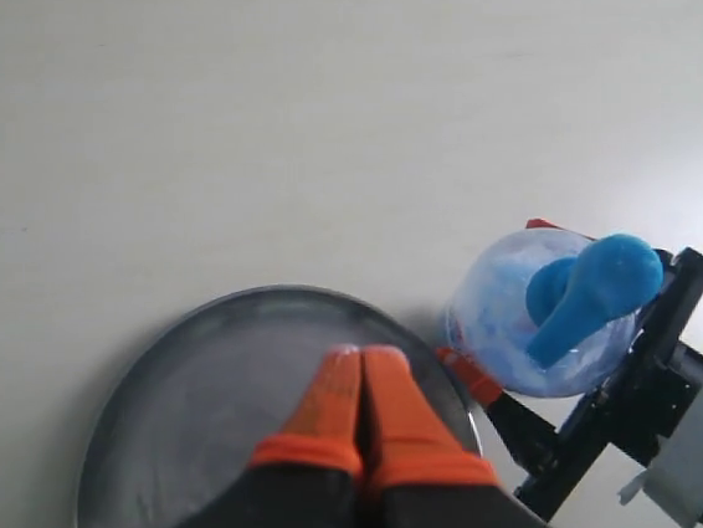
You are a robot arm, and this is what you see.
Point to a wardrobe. I can't see the wardrobe here.
How far off is the spot at [420, 147] from whoever took this picture? 54.9 cm or so.
I'm trying to figure out if the spot at [350, 30] or the plate seen at [201, 400] is closer to the camera. Which? The plate seen at [201, 400].
Report the depth value at the spot at [504, 56]. I'd estimate 63.1 cm.
